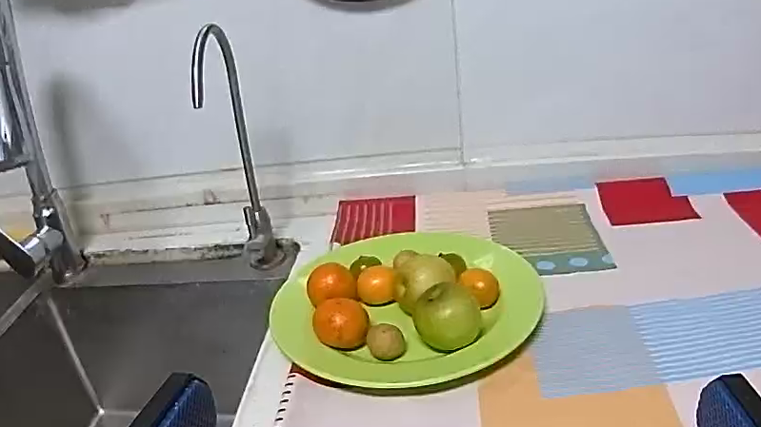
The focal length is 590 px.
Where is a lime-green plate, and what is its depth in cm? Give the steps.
Location: (512, 319)
Edges: (270, 311), (542, 311)
Size in the image = 542 - 270 = 272 px
Actual size ≈ 21.6 cm
Distance from the camera = focal length · actual size / size in the image = 590 · 21.6 / 272 = 46.9 cm
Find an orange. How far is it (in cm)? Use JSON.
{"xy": [338, 319], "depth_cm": 41.3}
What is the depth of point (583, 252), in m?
0.554
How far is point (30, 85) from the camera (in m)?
0.598
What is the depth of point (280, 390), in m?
0.386
